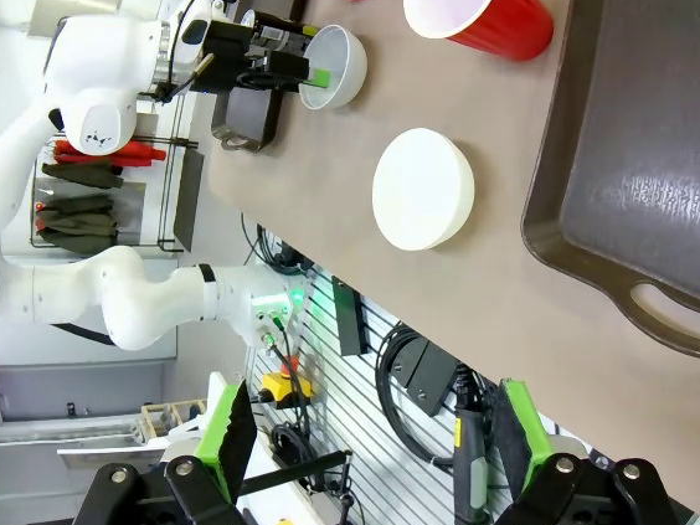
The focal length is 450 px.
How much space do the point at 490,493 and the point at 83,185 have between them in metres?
3.543

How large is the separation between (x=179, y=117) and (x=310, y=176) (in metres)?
3.027

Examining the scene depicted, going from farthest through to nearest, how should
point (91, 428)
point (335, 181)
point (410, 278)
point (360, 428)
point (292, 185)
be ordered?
point (91, 428) → point (360, 428) → point (292, 185) → point (335, 181) → point (410, 278)

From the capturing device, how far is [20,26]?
1.968 metres

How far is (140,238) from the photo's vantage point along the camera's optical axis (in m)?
3.508

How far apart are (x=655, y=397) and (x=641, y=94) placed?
226mm

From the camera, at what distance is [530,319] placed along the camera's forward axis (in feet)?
1.183

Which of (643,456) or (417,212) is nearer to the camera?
(643,456)

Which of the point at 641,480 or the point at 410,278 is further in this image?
the point at 410,278

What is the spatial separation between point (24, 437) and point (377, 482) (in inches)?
113.63

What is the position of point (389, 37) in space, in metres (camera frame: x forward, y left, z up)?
(0.502, -0.046, 0.274)

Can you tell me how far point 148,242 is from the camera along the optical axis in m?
3.566

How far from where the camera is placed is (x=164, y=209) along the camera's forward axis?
3.519m

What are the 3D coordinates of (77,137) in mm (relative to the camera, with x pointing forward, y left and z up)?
(418, 298, 137)

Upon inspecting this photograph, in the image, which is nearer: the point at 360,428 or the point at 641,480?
the point at 641,480

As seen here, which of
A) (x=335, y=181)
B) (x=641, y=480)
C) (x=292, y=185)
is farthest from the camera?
(x=292, y=185)

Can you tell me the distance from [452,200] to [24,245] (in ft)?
11.816

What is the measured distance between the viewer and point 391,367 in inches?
27.40

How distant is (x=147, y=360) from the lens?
333.6 centimetres

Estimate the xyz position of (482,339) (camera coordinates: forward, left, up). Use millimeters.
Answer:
(402, -122, -71)

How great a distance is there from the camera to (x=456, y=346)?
16.78 inches

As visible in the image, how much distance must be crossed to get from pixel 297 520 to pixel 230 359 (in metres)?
1.995

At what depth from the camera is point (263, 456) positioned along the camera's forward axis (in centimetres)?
95.7
